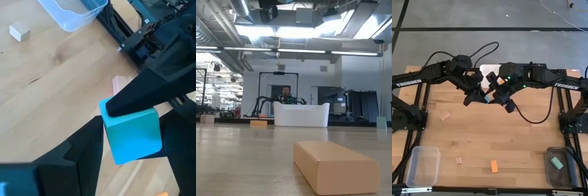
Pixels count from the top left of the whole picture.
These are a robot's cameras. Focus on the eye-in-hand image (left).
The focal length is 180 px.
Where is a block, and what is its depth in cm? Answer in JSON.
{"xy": [132, 134], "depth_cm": 10.4}
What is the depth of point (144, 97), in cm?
10.2
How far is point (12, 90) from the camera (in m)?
0.377
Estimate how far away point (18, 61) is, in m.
0.402
